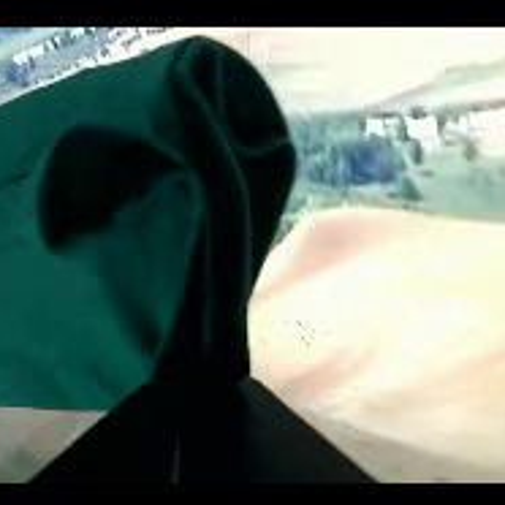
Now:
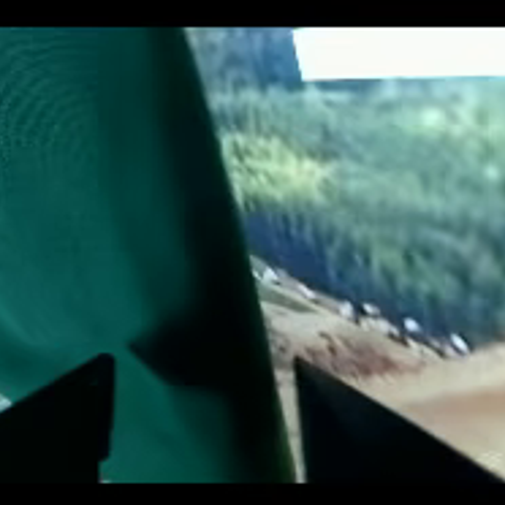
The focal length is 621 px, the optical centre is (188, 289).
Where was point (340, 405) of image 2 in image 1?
on the gripper
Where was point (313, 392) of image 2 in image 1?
on the gripper
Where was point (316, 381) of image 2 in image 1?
on the gripper
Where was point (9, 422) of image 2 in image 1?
on the gripper
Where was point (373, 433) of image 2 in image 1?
on the gripper
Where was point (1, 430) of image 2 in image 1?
on the gripper
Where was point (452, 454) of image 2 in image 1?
on the gripper
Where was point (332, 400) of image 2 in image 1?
on the gripper
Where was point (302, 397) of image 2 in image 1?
on the gripper
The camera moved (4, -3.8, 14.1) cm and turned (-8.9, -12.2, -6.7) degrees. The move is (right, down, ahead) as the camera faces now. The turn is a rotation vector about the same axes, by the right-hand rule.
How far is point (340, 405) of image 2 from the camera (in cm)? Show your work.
Same point in image 1: it moves with the camera, so can't triangulate
Estimated depth ≈ 13.1 cm
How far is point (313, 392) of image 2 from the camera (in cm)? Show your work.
Same point in image 1: it moves with the camera, so can't triangulate
Estimated depth ≈ 14.4 cm
